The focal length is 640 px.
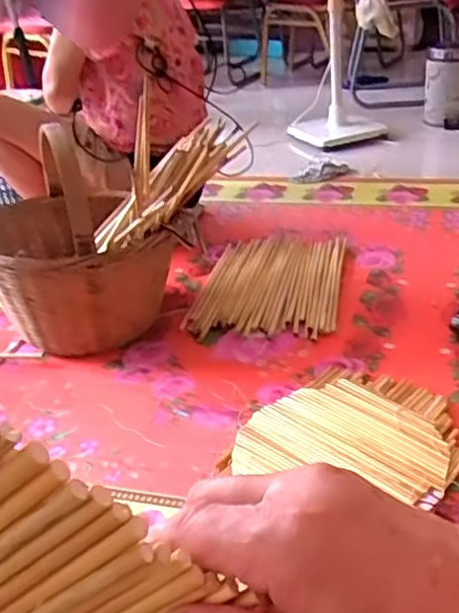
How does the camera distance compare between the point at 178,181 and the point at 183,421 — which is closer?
the point at 183,421

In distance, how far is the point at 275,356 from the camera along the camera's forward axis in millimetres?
1296

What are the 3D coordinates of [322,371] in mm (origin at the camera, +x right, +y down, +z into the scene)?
(182, 128, 1244)

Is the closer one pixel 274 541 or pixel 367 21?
pixel 274 541

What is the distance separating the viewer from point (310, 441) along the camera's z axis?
1048mm

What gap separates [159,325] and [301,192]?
0.802m

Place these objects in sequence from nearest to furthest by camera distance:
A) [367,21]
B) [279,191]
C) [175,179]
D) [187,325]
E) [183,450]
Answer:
1. [183,450]
2. [175,179]
3. [187,325]
4. [279,191]
5. [367,21]

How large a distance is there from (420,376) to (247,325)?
1.297ft

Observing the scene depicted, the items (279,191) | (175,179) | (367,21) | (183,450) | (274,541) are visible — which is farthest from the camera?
(367,21)

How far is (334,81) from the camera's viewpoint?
257.9 cm

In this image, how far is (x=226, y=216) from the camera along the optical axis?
77.68 inches

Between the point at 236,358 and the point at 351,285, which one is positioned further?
the point at 351,285

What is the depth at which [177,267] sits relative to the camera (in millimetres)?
1667

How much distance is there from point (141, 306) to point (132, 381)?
0.596ft

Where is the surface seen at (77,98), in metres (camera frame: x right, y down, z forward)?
(-0.363, -0.499, 1.641)

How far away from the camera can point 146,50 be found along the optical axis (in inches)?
60.78

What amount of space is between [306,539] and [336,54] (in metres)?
2.460

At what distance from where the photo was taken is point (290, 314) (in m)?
1.405

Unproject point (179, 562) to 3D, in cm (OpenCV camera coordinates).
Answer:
(-1.5, 7.8, 19.2)

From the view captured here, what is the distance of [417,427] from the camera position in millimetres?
1042

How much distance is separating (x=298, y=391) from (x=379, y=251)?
625 mm

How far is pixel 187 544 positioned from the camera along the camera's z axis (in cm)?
20.0

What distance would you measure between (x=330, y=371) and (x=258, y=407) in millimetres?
166
